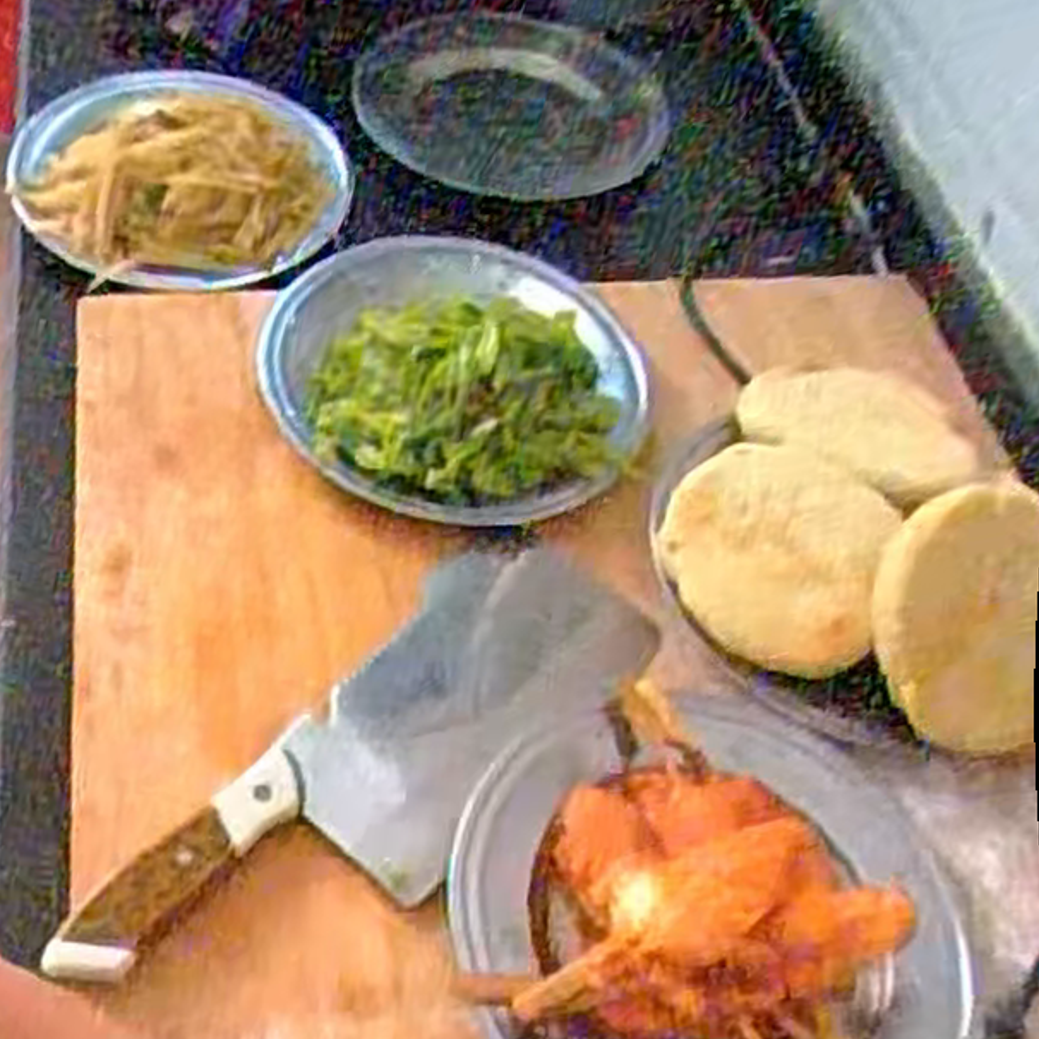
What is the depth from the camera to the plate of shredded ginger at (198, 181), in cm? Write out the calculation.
Edges: (5, 174), (351, 187)
Actual size across the view ≈ 21.2 cm
Size in the image = sqrt((351 - 5)^2 + (187 - 174)^2) = 346 px
Focal length ≈ 1370 px
Distance = focal length * actual size / size in the image = 1370 * 21.2 / 346 = 83.9 cm
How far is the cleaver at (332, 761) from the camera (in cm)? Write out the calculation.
Edges: (98, 984), (559, 550)
Actual size across the view ≈ 27.1 cm
Size in the image = sqrt((559 - 98)^2 + (984 - 550)^2) = 633 px
Distance = focal length * actual size / size in the image = 1370 * 27.1 / 633 = 58.7 cm
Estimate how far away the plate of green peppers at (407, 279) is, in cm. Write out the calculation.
Edges: (255, 380), (649, 380)
Actual size across the view ≈ 20.8 cm
Size in the image = 649 - 255 = 394 px
Distance = focal length * actual size / size in the image = 1370 * 20.8 / 394 = 72.3 cm
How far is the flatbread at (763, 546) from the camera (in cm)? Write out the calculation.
Edges: (656, 531), (875, 583)
Actual size across the view ≈ 10.7 cm
Size in the image = sqrt((875 - 656)^2 + (583 - 531)^2) = 225 px
Distance = focal length * actual size / size in the image = 1370 * 10.7 / 225 = 65.2 cm
